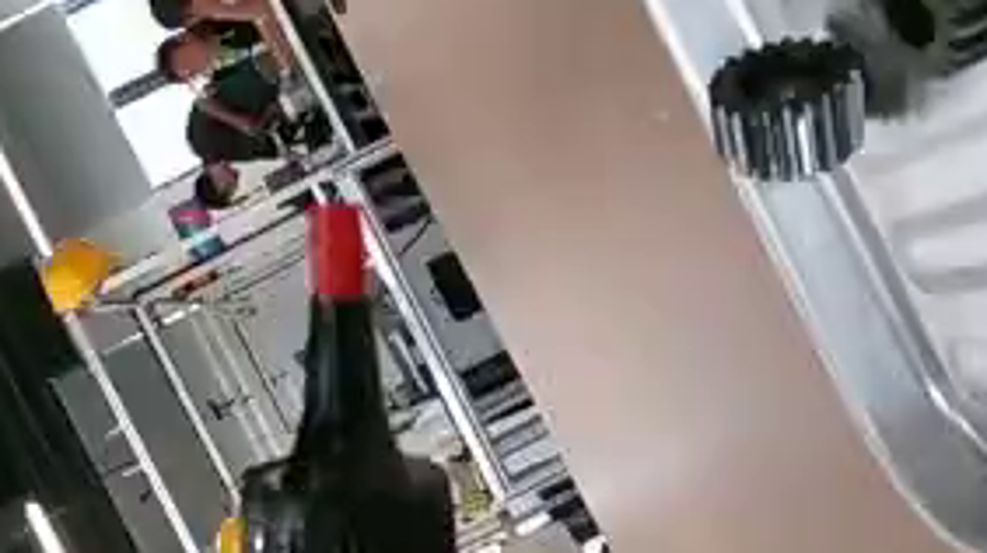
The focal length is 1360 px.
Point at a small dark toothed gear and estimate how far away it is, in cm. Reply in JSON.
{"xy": [782, 96], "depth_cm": 19.3}
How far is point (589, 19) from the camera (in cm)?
34.7
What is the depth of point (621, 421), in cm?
69.4
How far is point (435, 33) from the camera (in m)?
0.640
